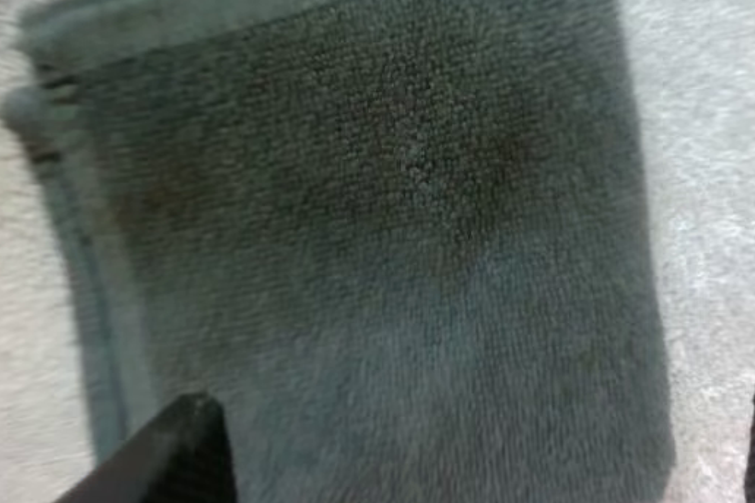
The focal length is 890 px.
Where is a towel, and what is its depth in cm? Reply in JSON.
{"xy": [338, 170], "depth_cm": 22.0}
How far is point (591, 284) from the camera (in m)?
0.230
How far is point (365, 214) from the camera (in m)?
0.223
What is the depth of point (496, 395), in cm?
23.3
